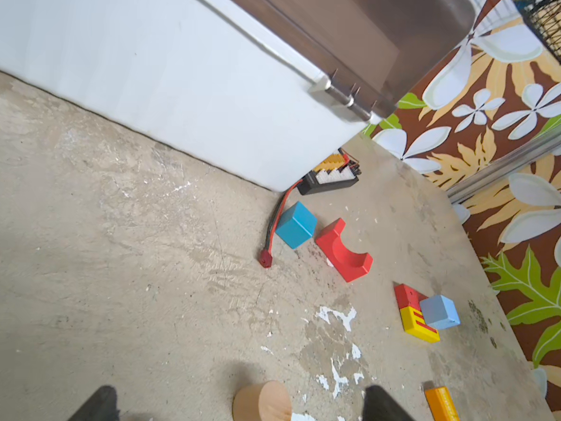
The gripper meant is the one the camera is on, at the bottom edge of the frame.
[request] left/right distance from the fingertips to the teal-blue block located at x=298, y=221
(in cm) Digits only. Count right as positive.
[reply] +6
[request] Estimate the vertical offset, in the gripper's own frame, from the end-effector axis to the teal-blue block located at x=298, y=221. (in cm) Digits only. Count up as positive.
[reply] -5
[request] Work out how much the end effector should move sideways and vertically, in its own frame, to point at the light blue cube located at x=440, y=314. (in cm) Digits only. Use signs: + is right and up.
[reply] (+25, -18)
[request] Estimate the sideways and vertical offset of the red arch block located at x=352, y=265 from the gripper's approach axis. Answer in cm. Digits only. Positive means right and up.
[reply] (+13, -11)
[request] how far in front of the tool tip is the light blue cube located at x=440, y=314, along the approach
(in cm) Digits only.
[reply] 24
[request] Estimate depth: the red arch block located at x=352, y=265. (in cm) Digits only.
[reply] 36
